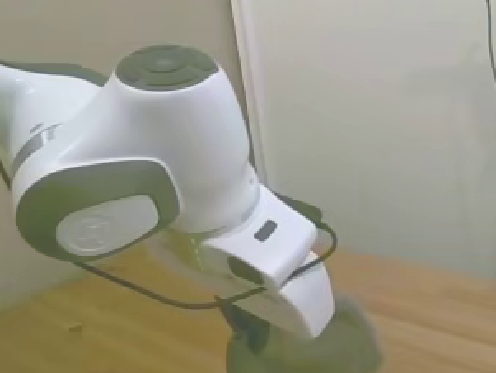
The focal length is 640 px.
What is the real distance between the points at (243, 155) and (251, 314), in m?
0.189
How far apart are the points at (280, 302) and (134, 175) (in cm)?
18.1
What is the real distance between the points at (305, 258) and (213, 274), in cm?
10.2
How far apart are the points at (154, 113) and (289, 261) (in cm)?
16.0
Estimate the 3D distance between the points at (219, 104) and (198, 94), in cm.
1.9
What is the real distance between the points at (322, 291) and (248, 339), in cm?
14.5
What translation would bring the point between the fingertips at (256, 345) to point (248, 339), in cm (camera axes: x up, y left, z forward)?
1.5, 0.7, -2.7
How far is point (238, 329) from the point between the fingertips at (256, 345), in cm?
4.0
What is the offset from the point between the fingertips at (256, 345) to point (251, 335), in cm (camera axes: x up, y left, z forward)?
2.1, 0.3, -3.6
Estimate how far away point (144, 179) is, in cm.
44.3
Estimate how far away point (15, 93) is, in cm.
50.7
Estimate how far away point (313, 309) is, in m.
0.535
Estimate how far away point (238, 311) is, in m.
0.620
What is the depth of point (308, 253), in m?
0.536
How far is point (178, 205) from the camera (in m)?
0.472
